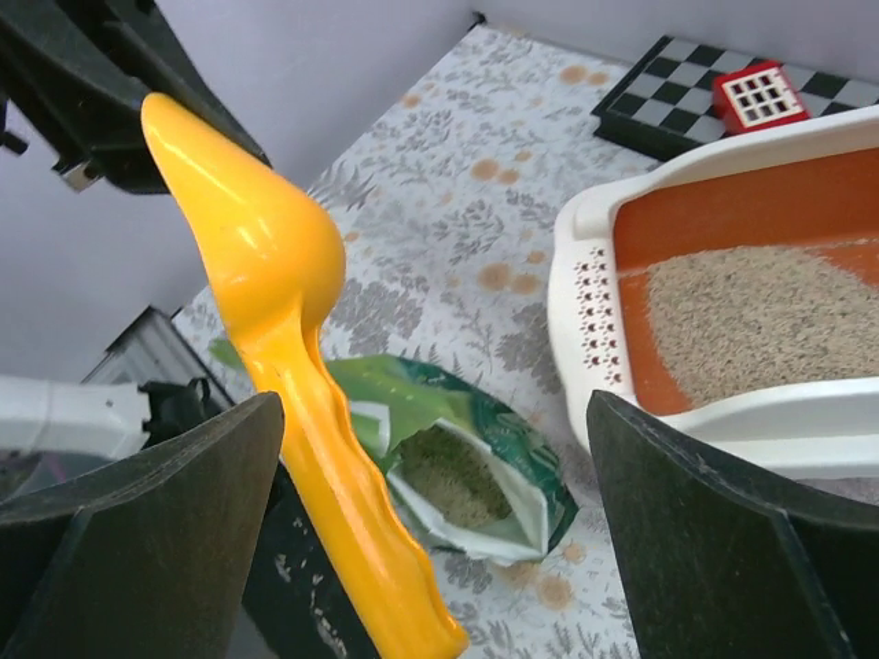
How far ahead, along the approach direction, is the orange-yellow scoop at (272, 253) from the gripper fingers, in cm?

5.1 centimeters

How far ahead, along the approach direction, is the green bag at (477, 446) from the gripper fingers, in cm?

8.6 centimeters

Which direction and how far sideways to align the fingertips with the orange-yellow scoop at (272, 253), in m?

Left: 0.053 meters

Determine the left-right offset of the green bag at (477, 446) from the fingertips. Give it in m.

Right: 0.025 meters

